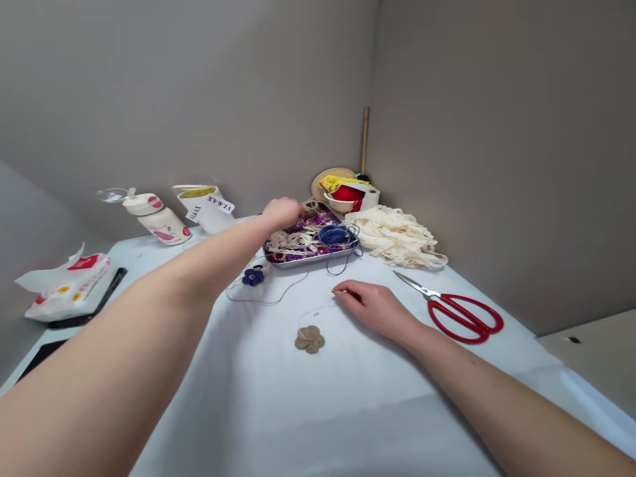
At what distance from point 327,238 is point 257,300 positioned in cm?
21.6

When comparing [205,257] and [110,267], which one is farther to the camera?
[110,267]

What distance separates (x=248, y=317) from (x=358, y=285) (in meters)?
0.20

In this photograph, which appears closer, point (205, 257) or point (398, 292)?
point (205, 257)

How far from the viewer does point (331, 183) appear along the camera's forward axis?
57.3cm

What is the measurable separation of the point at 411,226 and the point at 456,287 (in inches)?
6.30

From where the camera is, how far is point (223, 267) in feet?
0.77

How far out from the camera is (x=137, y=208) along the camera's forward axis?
0.43m

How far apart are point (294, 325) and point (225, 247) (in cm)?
20.9

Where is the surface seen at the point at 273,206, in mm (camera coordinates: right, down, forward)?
(-92, -88, 416)

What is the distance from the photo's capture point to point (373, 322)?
289mm

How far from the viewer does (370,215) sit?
0.48m

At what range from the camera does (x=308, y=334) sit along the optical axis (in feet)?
1.04

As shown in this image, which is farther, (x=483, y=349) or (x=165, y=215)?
(x=165, y=215)

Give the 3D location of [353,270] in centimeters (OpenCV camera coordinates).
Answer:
(7.0, 8.6, 43.2)

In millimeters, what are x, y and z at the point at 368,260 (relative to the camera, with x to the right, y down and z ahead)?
(105, 62, 450)

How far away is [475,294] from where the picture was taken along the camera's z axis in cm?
37.6

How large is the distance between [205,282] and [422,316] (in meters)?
0.33

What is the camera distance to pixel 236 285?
407 millimetres

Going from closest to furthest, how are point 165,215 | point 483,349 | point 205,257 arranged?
point 205,257 < point 483,349 < point 165,215

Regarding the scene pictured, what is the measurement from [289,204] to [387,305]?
0.29m

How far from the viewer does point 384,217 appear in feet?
1.52

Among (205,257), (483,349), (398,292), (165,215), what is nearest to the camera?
(205,257)
